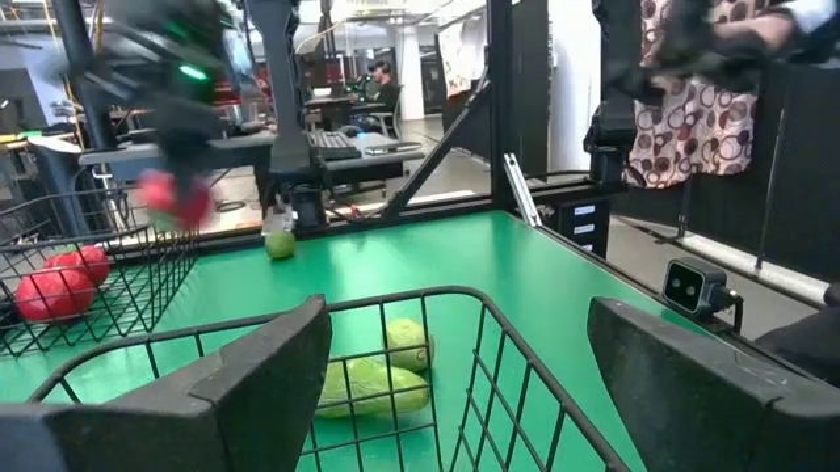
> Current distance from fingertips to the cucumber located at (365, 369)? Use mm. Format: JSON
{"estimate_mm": 238}
